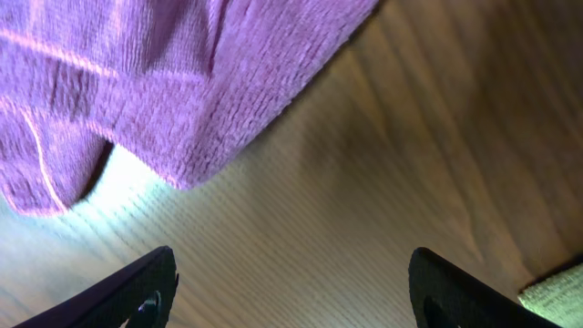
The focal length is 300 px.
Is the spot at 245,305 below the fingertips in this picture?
Yes.
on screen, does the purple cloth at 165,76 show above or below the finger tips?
Above.
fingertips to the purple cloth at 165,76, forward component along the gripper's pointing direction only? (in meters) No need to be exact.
About 0.06 m.
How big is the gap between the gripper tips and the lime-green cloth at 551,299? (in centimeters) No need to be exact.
About 19 cm.
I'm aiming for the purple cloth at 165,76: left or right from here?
Left.
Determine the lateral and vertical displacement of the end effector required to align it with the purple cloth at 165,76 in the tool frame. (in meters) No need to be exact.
0.06 m left, 0.05 m up.
